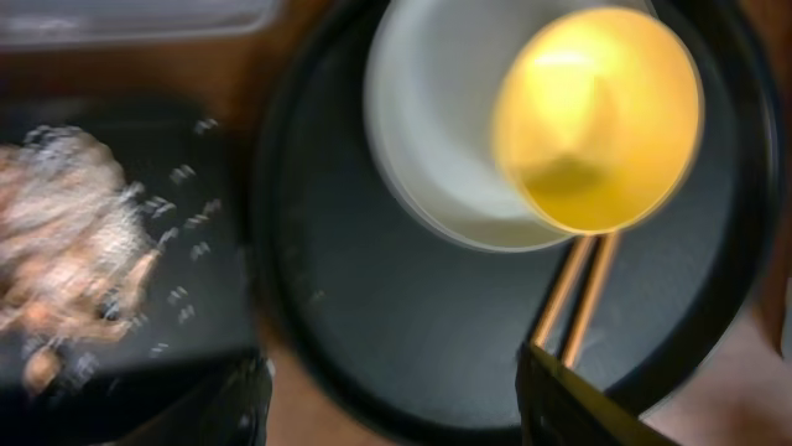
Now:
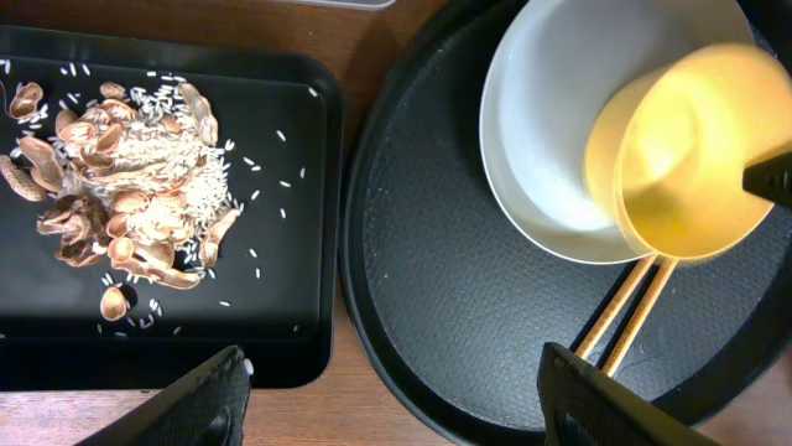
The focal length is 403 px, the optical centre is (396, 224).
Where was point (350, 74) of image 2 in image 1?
[240, 100]
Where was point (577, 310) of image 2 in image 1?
[523, 299]
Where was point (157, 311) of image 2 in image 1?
[88, 369]
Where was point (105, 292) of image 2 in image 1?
[30, 359]
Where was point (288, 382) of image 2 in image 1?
hidden
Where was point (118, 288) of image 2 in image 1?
[44, 351]
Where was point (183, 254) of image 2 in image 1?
[104, 307]
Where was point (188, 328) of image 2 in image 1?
[125, 380]
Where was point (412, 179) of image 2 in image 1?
[324, 194]
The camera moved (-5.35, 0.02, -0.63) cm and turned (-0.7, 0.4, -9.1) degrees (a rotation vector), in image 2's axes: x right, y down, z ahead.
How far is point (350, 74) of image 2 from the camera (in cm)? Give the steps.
In image 1: (240, 100)
Lens distortion: small
With the camera's turn undone = (240, 100) rotated by (0.7, -0.4, 9.1) degrees = (258, 71)
Disparity in x = 258 - 350 = -92 px
Pixels from centre = 258 - 396 = -138 px
Depth = (focal length · move right - pixels from centre · move ahead) / disparity = (403 · (-5.35) - (-138) · (-0.63)) / (-92) = (-2156.05 - 86.94) / (-92) = -2242.99 / (-92) = 24.4 cm
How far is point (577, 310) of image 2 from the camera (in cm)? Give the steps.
In image 1: (523, 299)
Lens distortion: small
With the camera's turn undone = (523, 299) rotated by (0.7, -0.4, 9.1) degrees = (507, 313)
Disparity in x = 507 - 577 = -70 px
Pixels from centre = 507 - 396 = 111 px
Depth = (focal length · move right - pixels from centre · move ahead) / disparity = (403 · (-5.35) - 111 · (-0.63)) / (-70) = (-2156.05 - (-69.93)) / (-70) = -2086.12 / (-70) = 29.8 cm
